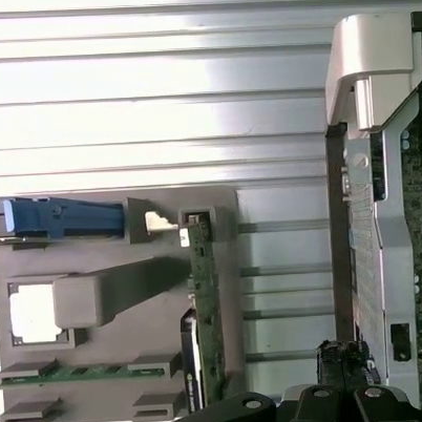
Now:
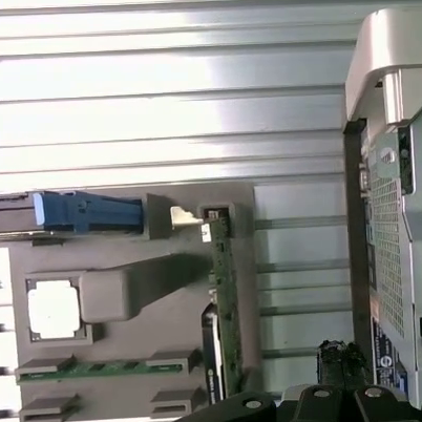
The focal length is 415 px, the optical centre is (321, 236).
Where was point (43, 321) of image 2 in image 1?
[26, 325]
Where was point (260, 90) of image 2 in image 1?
[243, 94]
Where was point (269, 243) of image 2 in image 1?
[252, 246]
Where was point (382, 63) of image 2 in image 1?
[353, 69]
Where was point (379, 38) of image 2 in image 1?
[349, 44]
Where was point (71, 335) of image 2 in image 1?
[54, 339]
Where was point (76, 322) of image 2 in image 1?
[58, 326]
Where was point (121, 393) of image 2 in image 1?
[104, 396]
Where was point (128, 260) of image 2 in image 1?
[110, 264]
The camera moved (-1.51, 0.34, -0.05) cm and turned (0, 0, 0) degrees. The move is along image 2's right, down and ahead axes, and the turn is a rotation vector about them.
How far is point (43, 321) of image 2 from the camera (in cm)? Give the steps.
Same point in image 1: (26, 325)
Lens distortion: too large to triangulate
Estimated depth ~ 35.2 cm
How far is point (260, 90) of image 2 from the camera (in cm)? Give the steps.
Same point in image 1: (243, 94)
Lens distortion: small
Corrected for the turn = (243, 94) rotated by (0, 0, 0) degrees = (243, 94)
Shift in x = 243 - 260 = -17 px
Pixels from centre = 243 - 321 = -78 px
Depth = (focal length * move right - pixels from centre * move ahead) / shift = (415 * (-1.51) - (-78) * (-0.05)) / (-17) = (-626.65 - 3.9) / (-17) = -630.55 / (-17) = 37.1 cm
